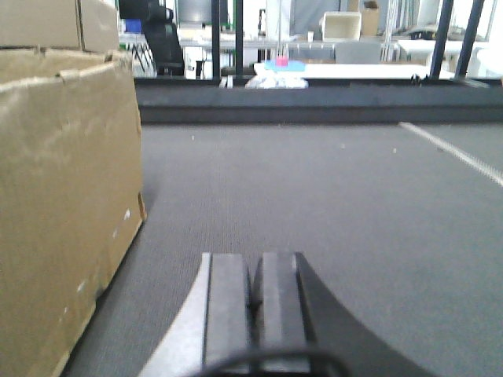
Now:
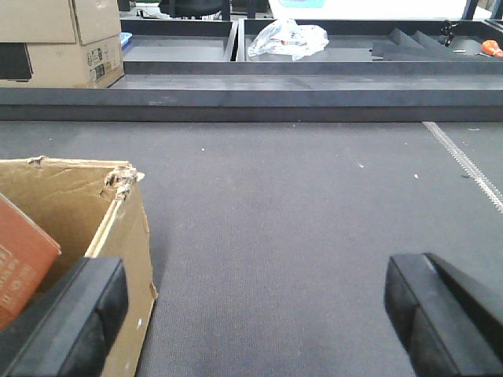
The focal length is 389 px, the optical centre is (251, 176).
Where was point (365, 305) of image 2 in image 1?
[350, 220]
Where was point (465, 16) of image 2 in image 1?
[432, 75]
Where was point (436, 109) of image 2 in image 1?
[409, 110]
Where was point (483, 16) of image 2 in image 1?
[448, 75]
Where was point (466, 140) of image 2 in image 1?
[439, 132]
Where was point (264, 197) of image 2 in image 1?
[251, 163]
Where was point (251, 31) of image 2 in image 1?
[239, 84]
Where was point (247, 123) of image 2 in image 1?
[235, 124]
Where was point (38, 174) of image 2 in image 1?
[41, 65]
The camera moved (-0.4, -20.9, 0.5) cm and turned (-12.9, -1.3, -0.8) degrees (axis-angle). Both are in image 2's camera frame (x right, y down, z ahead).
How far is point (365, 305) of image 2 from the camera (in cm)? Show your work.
In image 1: (350, 220)
Lens distortion: small
With the camera's turn undone = (350, 220) rotated by (12.9, 1.3, 0.8) degrees = (359, 133)
Shift in y = 133 - 305 = -172 px
Pixels from centre = 133 - 176 = -43 px
Depth = (focal length · move down - pixels from centre · move ahead) / shift = (389 · (-20.9) - (-43) · 0.5) / (-172) = (-8130.1 - (-21.5)) / (-172) = -8108.6 / (-172) = 47.1 cm
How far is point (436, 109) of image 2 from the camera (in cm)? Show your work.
In image 1: (409, 110)
Lens distortion: small
With the camera's turn undone = (409, 110) rotated by (12.9, 1.3, 0.8) degrees = (432, 16)
Shift in y = 16 - 109 = -93 px
Pixels from centre = 16 - 176 = -160 px
Depth = (focal length · move down - pixels from centre · move ahead) / shift = (389 · (-20.9) - (-160) · 0.5) / (-93) = (-8130.1 - (-80)) / (-93) = -8050.1 / (-93) = 86.6 cm
